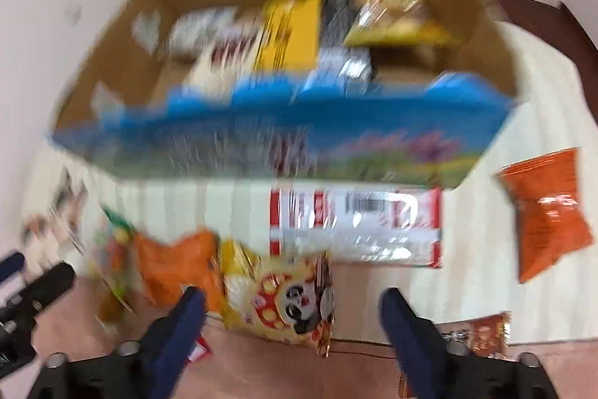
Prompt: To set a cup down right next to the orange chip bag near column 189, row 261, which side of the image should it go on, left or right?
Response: left

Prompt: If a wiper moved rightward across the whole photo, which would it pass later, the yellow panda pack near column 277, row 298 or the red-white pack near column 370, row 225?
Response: the red-white pack

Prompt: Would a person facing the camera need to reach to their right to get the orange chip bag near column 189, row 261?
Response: yes

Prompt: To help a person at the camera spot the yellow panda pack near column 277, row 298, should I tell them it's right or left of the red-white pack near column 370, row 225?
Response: left

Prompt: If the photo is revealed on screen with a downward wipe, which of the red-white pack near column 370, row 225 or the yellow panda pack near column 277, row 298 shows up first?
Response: the red-white pack

